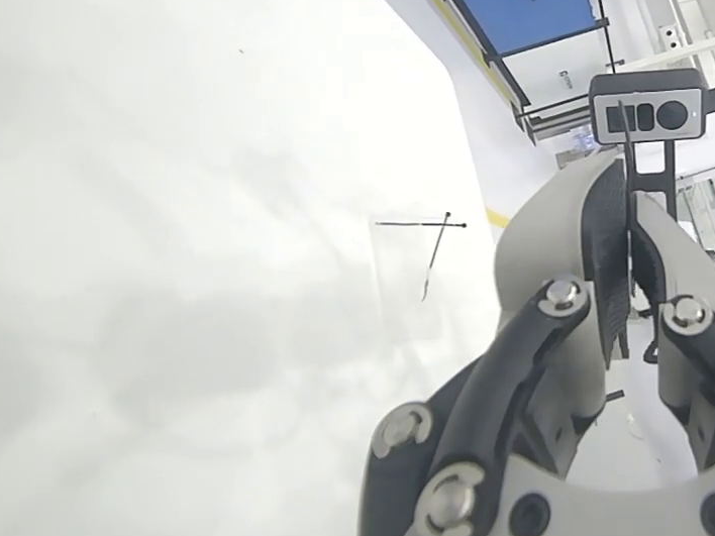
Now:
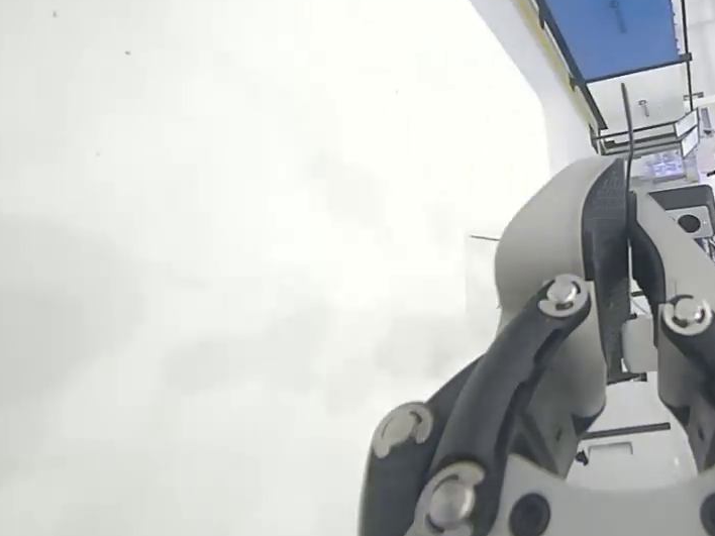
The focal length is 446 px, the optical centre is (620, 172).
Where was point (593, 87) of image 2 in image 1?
[509, 61]
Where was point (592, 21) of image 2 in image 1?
out of view
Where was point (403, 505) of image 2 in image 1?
on the gripper
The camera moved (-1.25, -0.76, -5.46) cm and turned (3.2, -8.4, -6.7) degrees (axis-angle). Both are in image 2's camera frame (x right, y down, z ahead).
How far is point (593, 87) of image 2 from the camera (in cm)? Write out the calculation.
In image 1: (509, 61)
Lens distortion: small
Corrected for the turn = (509, 61) rotated by (-3.2, 8.4, 6.7) degrees = (589, 81)
Shift in y = 81 - 87 = -6 px, too small to triangulate
Estimated depth ≈ 327.9 cm
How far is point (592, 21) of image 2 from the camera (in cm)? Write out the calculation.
In image 1: out of view, so can't triangulate
Estimated depth ≈ 258.8 cm
